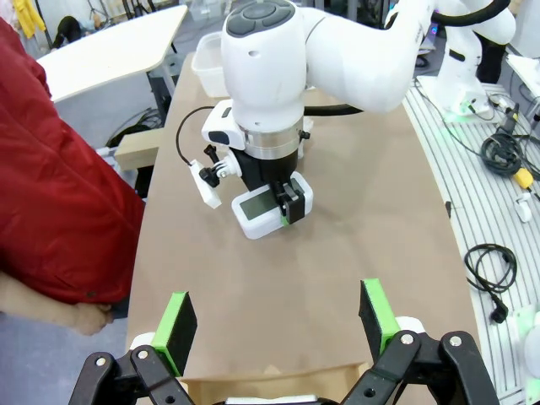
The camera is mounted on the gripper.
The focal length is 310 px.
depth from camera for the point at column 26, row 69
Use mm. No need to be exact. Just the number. 404
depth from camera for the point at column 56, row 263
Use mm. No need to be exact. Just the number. 516
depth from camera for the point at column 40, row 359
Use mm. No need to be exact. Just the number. 1253
